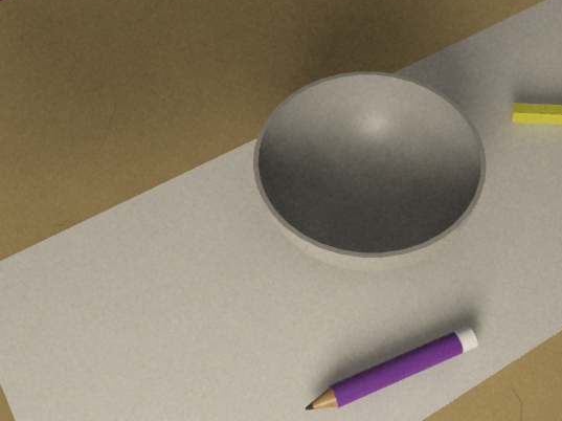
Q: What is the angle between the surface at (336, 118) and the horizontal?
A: 61°
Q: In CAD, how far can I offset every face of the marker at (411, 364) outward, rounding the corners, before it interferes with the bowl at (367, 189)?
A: 45 mm
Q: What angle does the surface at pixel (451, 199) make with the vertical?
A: 38°
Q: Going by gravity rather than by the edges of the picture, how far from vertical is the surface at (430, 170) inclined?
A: 45°
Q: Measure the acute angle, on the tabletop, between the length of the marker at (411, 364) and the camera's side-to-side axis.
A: 22°
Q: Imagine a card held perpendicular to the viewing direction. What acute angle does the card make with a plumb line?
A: 56°
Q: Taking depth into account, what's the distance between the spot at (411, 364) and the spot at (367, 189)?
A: 127 mm
